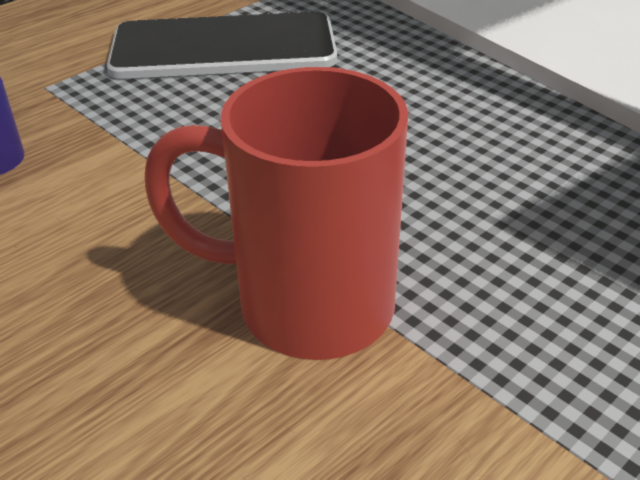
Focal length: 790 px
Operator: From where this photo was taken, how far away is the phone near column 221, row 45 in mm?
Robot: 505 mm.
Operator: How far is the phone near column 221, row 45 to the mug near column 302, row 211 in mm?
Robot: Roughly 271 mm.
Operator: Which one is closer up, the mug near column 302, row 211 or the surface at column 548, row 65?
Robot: The mug near column 302, row 211 is nearer the lens.
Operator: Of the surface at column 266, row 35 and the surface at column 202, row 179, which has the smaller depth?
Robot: Looks like the surface at column 202, row 179.
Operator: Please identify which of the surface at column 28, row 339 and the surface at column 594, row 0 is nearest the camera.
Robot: the surface at column 28, row 339
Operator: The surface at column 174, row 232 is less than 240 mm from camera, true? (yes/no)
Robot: No
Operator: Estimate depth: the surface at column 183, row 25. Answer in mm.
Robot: Roughly 528 mm.
